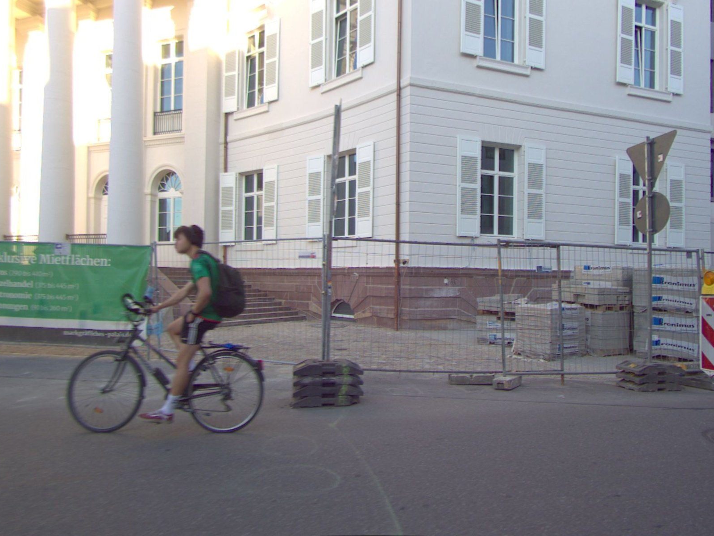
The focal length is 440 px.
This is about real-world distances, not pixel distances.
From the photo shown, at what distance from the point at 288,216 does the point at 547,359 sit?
1025 cm

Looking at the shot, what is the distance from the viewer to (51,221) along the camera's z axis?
1481cm

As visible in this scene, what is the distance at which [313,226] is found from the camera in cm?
1467

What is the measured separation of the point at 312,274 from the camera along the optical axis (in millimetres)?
14837

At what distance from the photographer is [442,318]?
40.3 feet

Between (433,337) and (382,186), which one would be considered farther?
(382,186)

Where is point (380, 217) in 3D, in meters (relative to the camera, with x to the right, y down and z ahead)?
(0.70, -1.39, 12.70)

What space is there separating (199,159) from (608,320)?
14777mm

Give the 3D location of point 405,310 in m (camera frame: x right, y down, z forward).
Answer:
(1.35, 1.12, 11.94)

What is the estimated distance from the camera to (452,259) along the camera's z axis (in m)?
12.3

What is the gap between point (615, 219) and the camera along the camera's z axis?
543 inches

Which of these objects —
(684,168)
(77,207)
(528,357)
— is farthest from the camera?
(77,207)

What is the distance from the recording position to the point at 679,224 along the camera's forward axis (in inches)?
570

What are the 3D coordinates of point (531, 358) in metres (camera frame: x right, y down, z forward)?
(3.25, 1.60, 8.02)

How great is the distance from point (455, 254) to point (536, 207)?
304 centimetres

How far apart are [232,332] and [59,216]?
46.8 feet

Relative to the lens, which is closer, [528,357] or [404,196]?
[528,357]

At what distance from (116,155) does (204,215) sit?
3.88 m

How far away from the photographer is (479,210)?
12.9 m

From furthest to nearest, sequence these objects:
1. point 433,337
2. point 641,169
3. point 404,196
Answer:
1. point 404,196
2. point 433,337
3. point 641,169

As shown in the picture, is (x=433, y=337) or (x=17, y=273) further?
(x=433, y=337)

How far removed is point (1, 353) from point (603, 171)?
628 inches

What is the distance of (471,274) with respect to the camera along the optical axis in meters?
12.5
